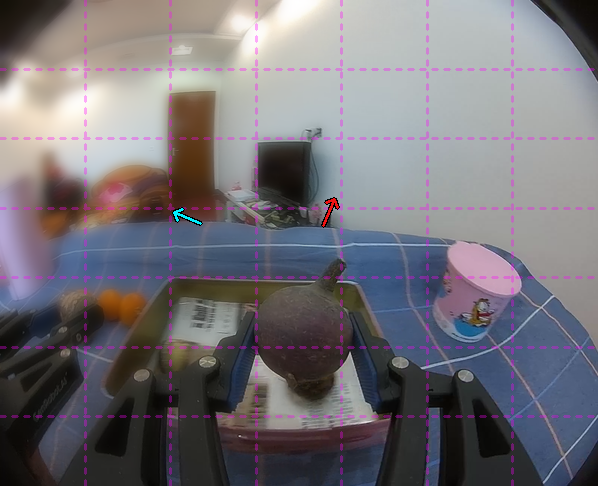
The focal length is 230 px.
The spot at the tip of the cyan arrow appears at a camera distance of 314.9 centimetres.
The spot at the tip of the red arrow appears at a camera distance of 148.2 centimetres.
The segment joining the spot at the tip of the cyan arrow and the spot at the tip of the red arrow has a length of 271.1 centimetres.
